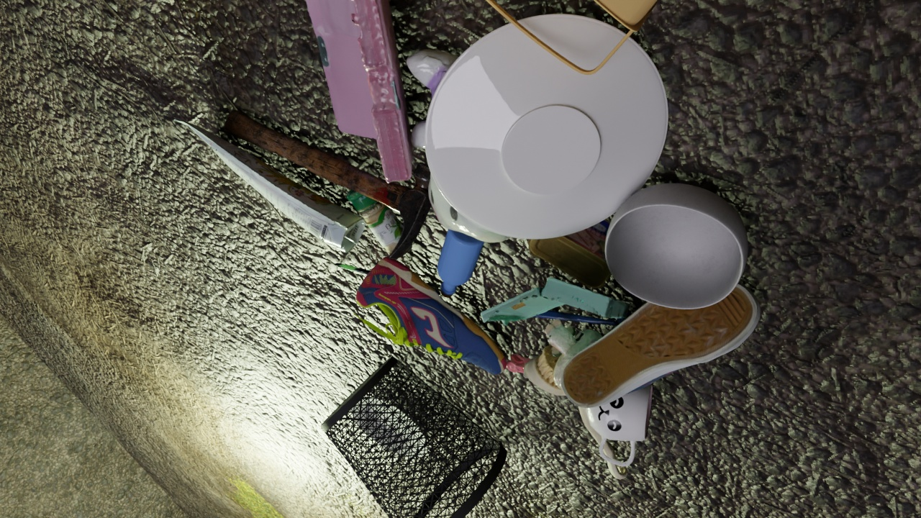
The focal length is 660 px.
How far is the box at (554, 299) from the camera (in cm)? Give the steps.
Endpoints: (480, 313), (628, 308)
True size ≈ 16.2 cm
Size in the image = sqrt((628 - 480)^2 + (313 - 308)^2) = 148 px
Distance = focal length * true size / size in the image = 660 * 16.2 / 148 = 72.2 cm
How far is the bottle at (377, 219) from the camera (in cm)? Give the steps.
Endpoints: (350, 191), (393, 250)
True size ≈ 9.8 cm
Size in the image = sqrt((393 - 350)^2 + (250 - 191)^2) = 73 px
Distance = focal length * true size / size in the image = 660 * 9.8 / 73 = 88.6 cm
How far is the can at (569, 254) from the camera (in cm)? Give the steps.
Endpoints: (528, 247), (604, 247)
True size ≈ 8.4 cm
Size in the image = 604 - 528 = 76 px
Distance = focal length * true size / size in the image = 660 * 8.4 / 76 = 72.9 cm
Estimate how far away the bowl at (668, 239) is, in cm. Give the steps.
Endpoints: (605, 246), (748, 246)
True size ≈ 14.2 cm
Size in the image = 748 - 605 = 143 px
Distance = focal length * true size / size in the image = 660 * 14.2 / 143 = 65.5 cm
